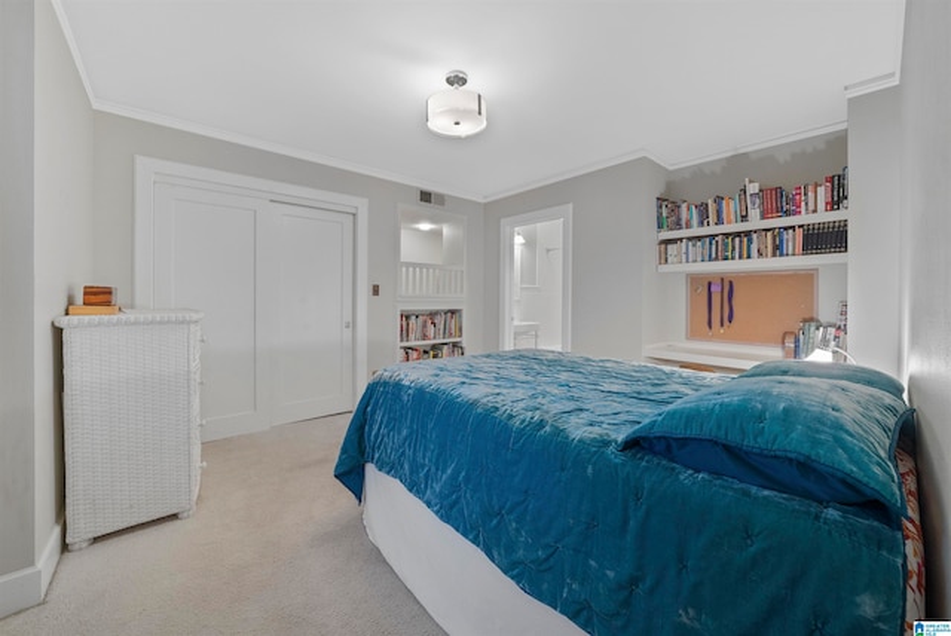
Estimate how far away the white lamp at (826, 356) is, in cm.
222.5
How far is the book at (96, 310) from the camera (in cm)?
190.6
